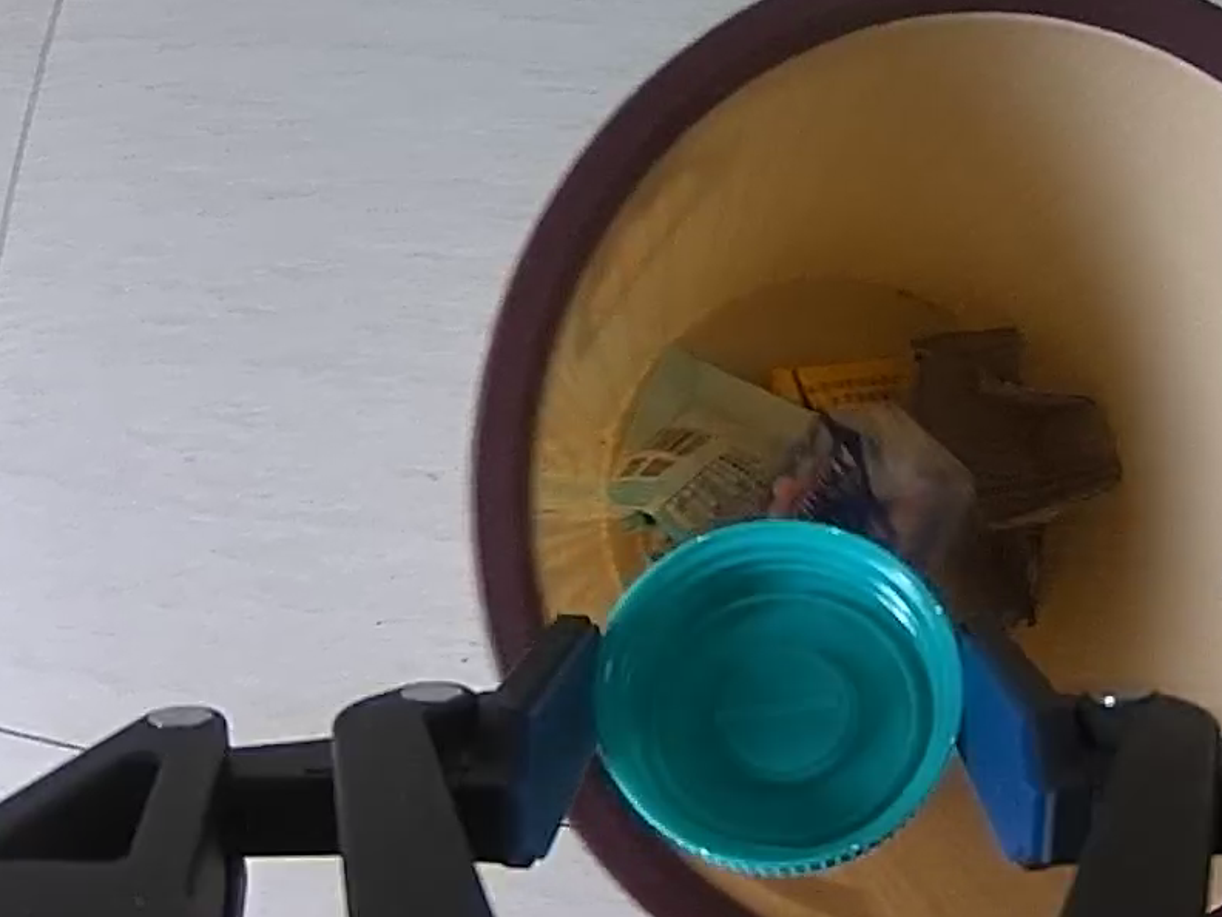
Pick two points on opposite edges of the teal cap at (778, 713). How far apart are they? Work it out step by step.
Actual size ≈ 4.5 cm
Opposite edges: (778, 521), (778, 874)
Size in the image = 874 − 521 = 353 px
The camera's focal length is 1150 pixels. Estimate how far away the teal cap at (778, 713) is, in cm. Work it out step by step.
Depth = focal length × actual size ÷ size in the image = 1150 × 4.5 ÷ 353 = 14.7 cm
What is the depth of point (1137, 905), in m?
0.069
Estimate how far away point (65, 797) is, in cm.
7.9
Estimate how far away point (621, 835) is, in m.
0.214
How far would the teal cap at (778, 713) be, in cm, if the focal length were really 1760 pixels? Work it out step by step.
Depth = focal length × actual size ÷ size in the image = 1760 × 4.5 ÷ 353 = 22.4 cm
